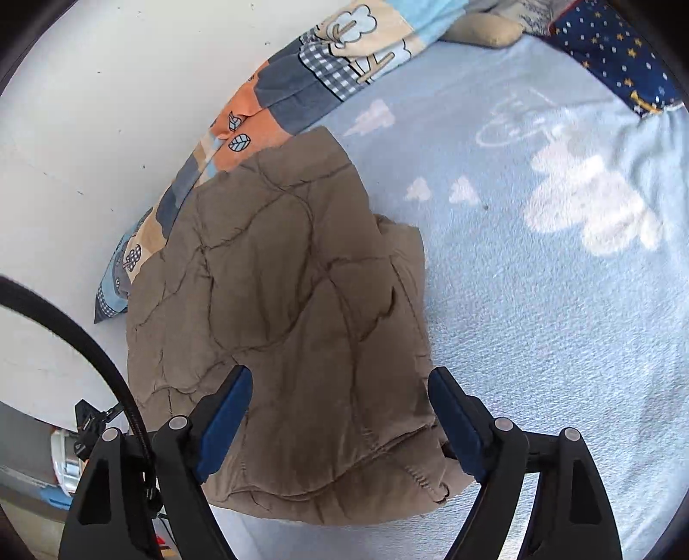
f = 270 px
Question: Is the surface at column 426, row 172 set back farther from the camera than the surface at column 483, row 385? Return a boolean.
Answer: true

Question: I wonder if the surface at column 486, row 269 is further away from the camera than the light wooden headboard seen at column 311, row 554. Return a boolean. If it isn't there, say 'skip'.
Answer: skip

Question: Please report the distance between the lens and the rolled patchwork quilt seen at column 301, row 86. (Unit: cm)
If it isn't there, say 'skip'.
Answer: From the lens, the rolled patchwork quilt seen at column 301, row 86 is about 38.1 centimetres away.

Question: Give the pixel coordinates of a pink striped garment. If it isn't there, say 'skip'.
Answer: skip

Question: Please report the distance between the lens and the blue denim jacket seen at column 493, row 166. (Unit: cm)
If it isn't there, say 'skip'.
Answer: skip

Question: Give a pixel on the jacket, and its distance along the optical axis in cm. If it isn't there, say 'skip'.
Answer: column 280, row 280, 17.3 centimetres

